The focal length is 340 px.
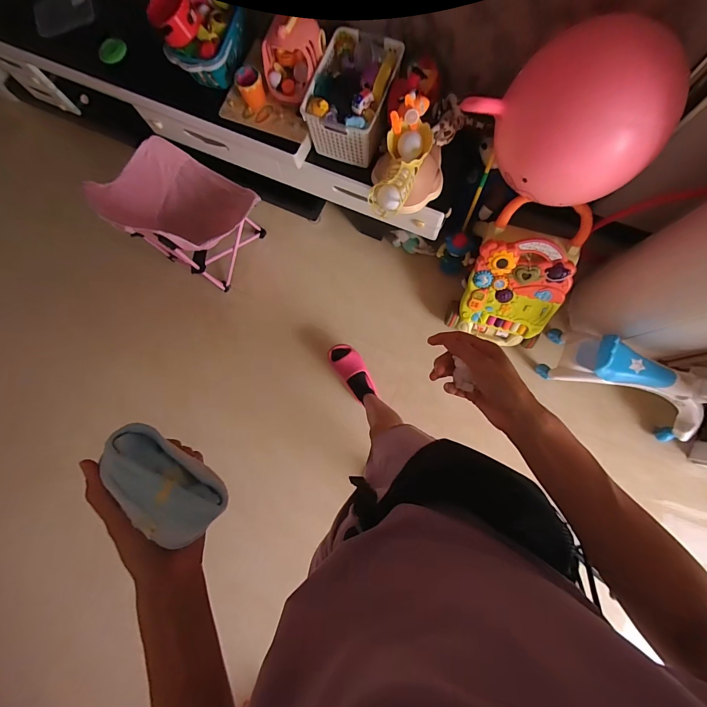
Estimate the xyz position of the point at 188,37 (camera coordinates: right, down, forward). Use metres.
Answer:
(-0.462, -0.884, 0.963)

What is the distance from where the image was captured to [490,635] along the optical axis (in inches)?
9.05

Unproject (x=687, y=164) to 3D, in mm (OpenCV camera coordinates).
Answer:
(931, -526, 960)

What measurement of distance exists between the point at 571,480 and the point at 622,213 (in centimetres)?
126.9

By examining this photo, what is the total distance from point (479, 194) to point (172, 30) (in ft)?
3.412

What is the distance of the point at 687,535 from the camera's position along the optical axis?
65.41 inches

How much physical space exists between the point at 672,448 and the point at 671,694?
5.420 feet

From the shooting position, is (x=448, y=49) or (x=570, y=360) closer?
(x=448, y=49)

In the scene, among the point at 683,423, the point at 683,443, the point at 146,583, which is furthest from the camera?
the point at 683,443

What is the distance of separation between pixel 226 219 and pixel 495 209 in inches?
39.90

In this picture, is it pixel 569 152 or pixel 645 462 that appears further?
pixel 645 462

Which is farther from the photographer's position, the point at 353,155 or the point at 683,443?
the point at 683,443

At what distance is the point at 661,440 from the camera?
133.9 cm

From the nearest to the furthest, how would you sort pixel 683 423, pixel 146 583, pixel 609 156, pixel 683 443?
pixel 146 583 → pixel 609 156 → pixel 683 423 → pixel 683 443

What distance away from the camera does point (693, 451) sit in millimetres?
1334

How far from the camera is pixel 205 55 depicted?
100.8 cm

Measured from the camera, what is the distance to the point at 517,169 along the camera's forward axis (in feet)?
2.861

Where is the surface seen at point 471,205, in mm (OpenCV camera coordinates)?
(438, -551, 1277)

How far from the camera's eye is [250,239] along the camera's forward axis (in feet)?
4.926

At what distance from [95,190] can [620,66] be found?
1.469 metres

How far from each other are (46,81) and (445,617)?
6.898ft

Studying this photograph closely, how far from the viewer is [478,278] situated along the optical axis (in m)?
1.187

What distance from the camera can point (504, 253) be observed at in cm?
110.2
